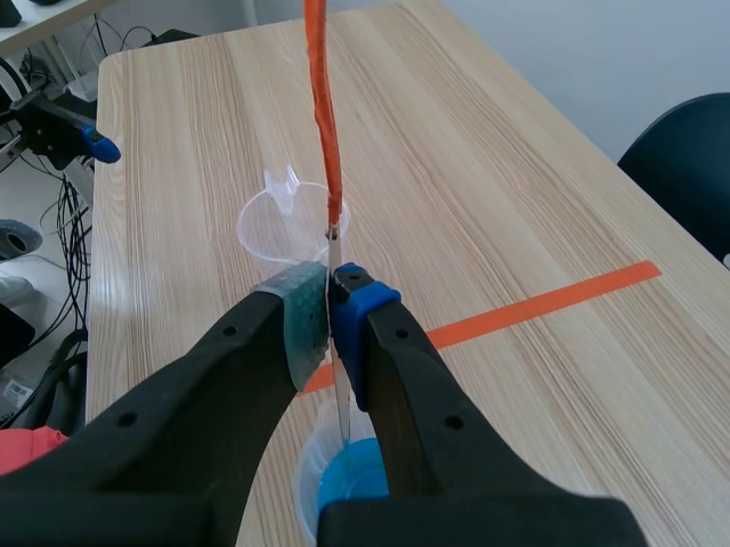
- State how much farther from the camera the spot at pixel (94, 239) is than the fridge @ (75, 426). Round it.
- not in the image
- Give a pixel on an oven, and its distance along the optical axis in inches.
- no oven visible
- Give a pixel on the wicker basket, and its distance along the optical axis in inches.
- not visible
